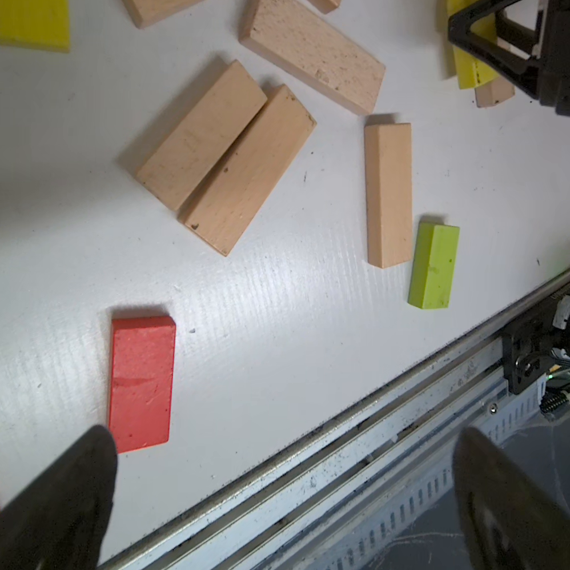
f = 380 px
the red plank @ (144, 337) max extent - 62 mm
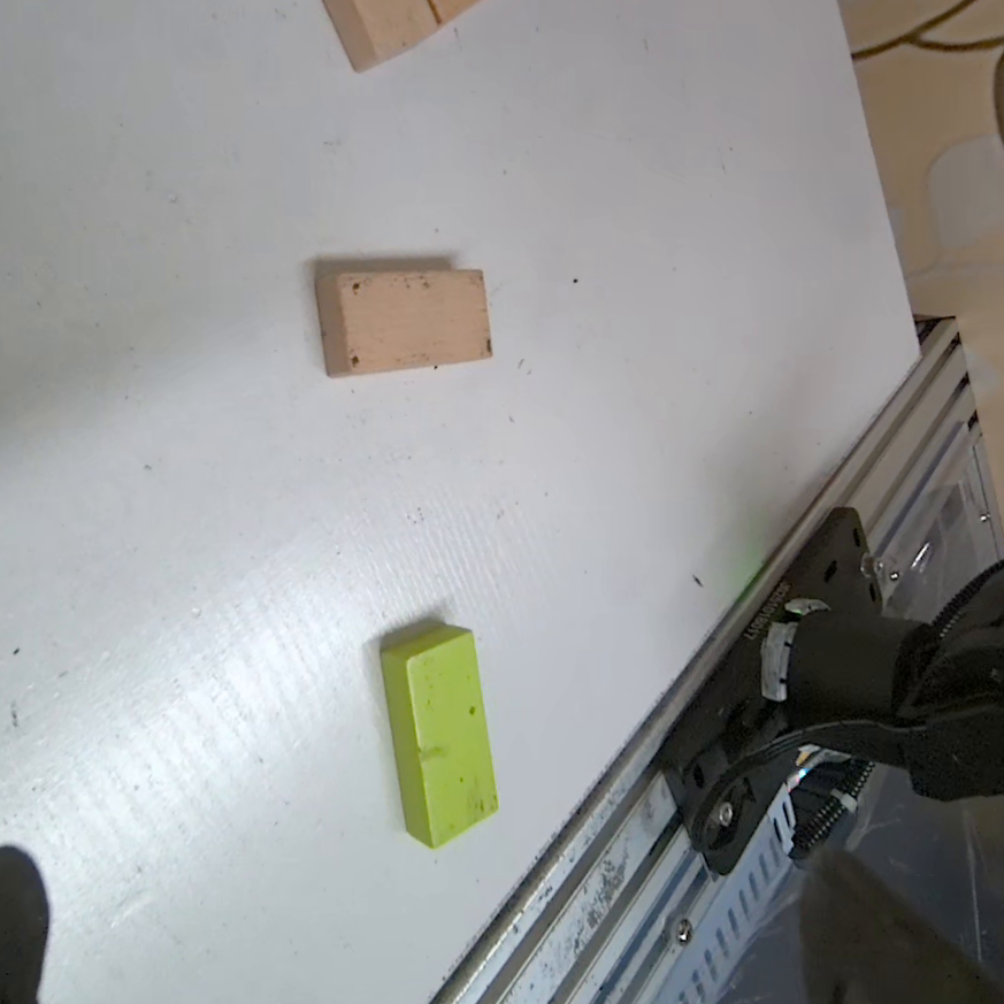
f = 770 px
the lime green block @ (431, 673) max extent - 63 mm
